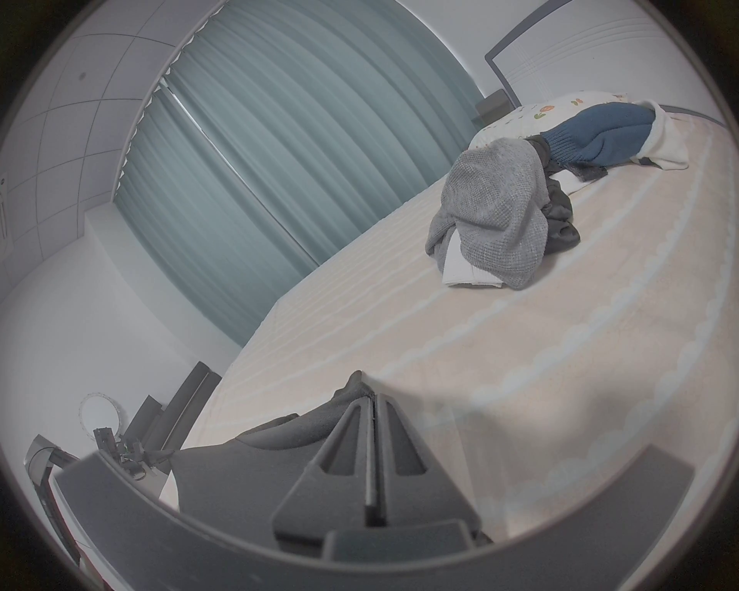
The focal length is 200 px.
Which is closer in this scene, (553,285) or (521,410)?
(521,410)

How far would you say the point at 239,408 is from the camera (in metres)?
0.42

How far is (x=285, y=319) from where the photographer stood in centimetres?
78.0

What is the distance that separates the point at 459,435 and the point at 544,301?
0.14 meters

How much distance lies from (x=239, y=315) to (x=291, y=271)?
3.096 feet

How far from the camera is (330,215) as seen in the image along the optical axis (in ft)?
4.41

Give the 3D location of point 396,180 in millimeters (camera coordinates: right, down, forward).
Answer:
(178, -763, 1204)

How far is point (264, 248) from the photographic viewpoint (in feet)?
4.96

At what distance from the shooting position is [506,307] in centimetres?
17.5

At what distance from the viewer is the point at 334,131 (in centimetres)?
105.1

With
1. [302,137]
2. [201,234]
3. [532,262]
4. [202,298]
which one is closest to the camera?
[532,262]

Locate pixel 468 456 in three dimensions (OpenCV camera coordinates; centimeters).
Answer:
(6.9, 11.1, 10.6)

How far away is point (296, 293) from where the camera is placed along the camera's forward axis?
42.35 inches

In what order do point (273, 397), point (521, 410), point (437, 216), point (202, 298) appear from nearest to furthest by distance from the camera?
point (521, 410) < point (437, 216) < point (273, 397) < point (202, 298)

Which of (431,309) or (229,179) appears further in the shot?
(229,179)

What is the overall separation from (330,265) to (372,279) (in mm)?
590

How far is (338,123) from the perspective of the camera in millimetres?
1023

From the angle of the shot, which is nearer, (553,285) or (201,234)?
(553,285)

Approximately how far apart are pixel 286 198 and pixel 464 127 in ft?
4.41

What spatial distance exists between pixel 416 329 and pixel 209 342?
2519 mm

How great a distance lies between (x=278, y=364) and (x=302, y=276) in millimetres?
1240

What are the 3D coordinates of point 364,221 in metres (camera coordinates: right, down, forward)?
(-0.032, -0.524, 1.345)

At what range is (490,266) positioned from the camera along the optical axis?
18.0 centimetres
